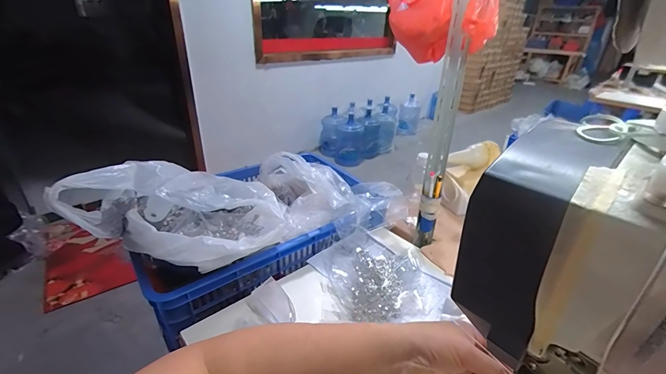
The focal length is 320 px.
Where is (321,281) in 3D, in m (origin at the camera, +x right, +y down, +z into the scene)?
(-0.024, 0.199, 0.673)

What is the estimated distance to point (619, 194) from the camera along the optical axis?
0.506 ft

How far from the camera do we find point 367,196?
2.661ft

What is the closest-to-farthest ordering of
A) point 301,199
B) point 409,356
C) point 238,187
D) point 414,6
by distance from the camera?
point 409,356 < point 414,6 < point 238,187 < point 301,199

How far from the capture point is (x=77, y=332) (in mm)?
1354

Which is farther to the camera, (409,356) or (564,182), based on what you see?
(409,356)

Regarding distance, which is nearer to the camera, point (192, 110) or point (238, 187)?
point (238, 187)

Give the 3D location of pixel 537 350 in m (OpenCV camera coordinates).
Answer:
(0.130, 0.105, 0.205)

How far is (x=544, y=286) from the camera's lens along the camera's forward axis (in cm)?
18.1

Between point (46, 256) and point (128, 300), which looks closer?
point (128, 300)

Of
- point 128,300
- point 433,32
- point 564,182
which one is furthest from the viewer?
point 128,300

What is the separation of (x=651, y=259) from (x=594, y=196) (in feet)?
0.111

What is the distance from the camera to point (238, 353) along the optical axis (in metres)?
0.309

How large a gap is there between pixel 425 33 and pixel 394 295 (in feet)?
1.569

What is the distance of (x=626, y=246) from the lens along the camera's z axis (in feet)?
0.481

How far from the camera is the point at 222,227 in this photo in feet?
2.075

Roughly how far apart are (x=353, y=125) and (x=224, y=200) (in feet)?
7.215

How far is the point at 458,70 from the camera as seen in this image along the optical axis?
2.129ft

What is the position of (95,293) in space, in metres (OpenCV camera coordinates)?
(-1.163, 0.522, 1.577)

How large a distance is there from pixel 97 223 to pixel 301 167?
20.00 inches

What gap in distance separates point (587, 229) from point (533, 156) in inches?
1.96

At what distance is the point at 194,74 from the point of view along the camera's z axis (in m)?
2.096
